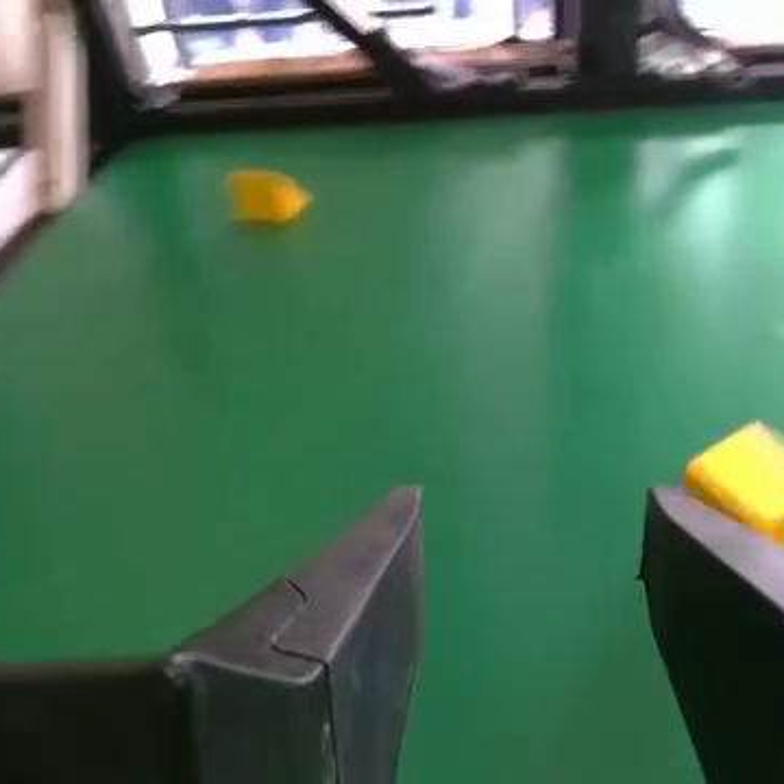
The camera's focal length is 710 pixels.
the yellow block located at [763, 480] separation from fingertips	0.113 m
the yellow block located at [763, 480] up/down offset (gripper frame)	down: 0.037 m
